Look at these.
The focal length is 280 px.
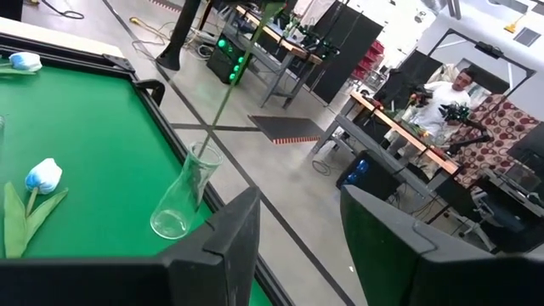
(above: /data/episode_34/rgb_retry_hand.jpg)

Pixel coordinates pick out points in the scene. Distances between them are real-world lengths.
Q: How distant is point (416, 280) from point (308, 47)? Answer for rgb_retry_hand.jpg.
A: About 3.74 metres
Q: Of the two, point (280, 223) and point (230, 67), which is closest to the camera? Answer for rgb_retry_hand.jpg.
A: Point (280, 223)
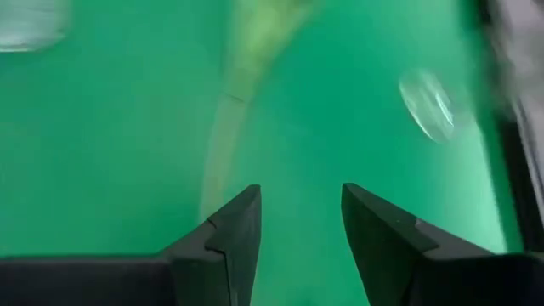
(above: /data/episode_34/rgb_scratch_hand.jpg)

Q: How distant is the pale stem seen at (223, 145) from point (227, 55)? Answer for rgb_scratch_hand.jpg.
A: About 0.07 metres
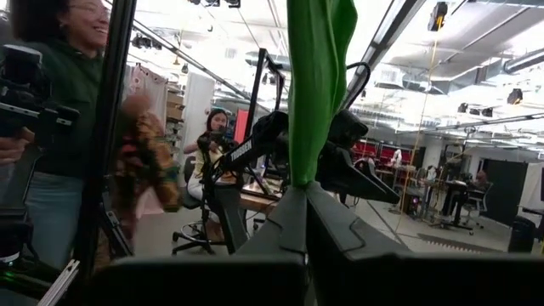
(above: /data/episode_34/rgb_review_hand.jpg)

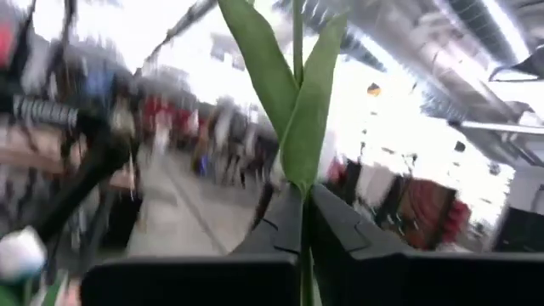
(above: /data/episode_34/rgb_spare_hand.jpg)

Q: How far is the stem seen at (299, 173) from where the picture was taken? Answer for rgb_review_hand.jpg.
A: About 0.11 metres
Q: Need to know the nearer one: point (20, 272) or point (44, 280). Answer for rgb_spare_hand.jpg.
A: Point (20, 272)
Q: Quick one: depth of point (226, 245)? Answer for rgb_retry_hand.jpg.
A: About 0.06 metres
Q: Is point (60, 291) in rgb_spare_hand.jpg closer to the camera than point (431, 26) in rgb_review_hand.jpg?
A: Yes
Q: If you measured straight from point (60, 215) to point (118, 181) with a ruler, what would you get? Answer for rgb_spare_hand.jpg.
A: About 1.29 metres
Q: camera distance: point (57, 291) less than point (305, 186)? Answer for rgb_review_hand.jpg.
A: No
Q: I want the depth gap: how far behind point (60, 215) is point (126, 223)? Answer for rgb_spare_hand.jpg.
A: About 1.84 metres
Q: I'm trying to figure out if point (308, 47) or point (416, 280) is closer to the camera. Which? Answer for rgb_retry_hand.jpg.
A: Point (416, 280)
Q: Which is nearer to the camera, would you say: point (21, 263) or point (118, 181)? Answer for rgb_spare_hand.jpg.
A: Point (21, 263)
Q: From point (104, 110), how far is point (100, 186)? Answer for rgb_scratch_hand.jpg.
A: About 0.05 metres
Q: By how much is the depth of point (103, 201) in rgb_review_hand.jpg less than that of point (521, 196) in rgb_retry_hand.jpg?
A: 1.68 metres
